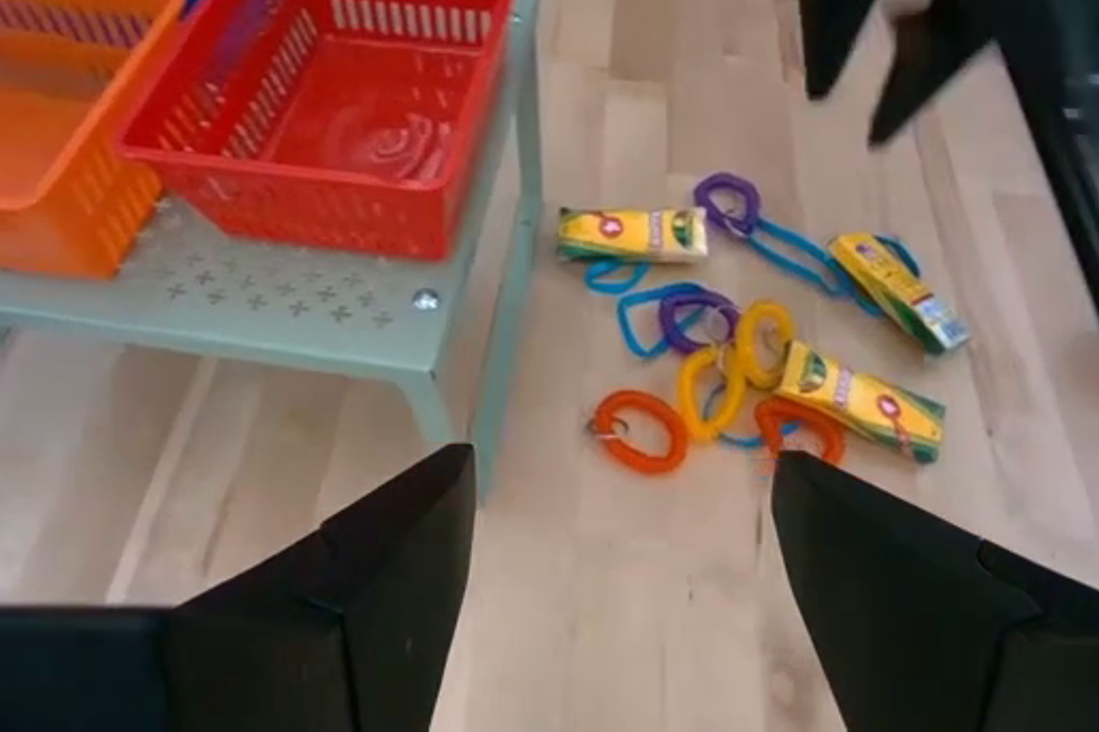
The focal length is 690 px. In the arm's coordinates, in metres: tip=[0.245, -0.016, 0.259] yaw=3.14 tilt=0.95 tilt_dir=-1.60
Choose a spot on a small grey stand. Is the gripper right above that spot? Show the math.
Small grey stand: at (295, 316)
Going straight down, the gripper lands at: (562, 709)
Offset right in the picture ~ -0.103 m
Offset up in the picture ~ 0.111 m
Picture right, in the arm's axes = (cos(yaw), sin(yaw)) = (cos(3.14), sin(3.14)) = (-1.000, 0.002)
Picture up, in the arm's axes = (-sin(yaw), cos(yaw)) = (-0.002, -1.000)
Move = offset right * picture right + offset up * picture up = -0.103 * (-1.000, 0.002) + 0.111 * (-0.002, -1.000) = (0.103, -0.111) m
Goal = tip + move = (0.245, -0.016) + (0.103, -0.111) = (0.348, -0.127) m
Distance to move = sqrt(0.103**2 + (-0.111)**2) = 0.151 m
Lined up (within 0.02 m)? 0.151 >= 0.02, so no
